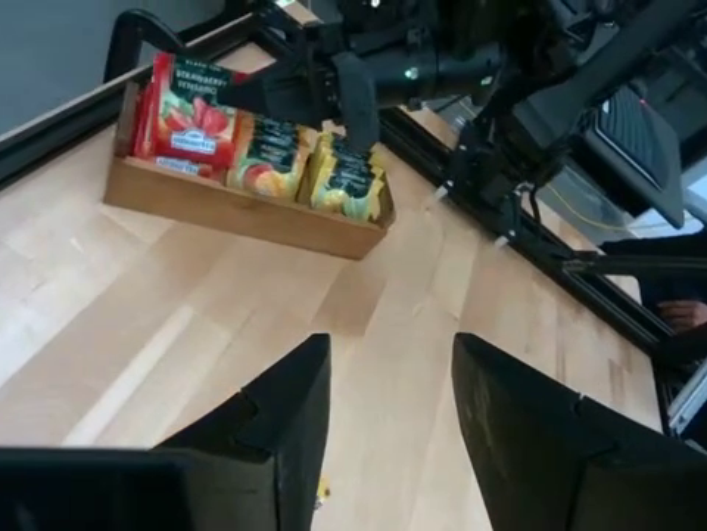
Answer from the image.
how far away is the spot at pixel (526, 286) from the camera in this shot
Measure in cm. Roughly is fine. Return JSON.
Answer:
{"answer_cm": 62}
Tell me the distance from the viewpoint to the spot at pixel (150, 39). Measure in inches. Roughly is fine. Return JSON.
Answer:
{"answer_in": 18}
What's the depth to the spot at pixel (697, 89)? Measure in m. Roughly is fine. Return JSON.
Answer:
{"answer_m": 2.86}
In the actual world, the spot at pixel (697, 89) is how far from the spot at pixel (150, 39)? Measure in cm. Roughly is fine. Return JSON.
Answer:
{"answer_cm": 337}
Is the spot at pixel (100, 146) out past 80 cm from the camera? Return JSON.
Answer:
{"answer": false}
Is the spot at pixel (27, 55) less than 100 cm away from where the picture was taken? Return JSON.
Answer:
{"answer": false}
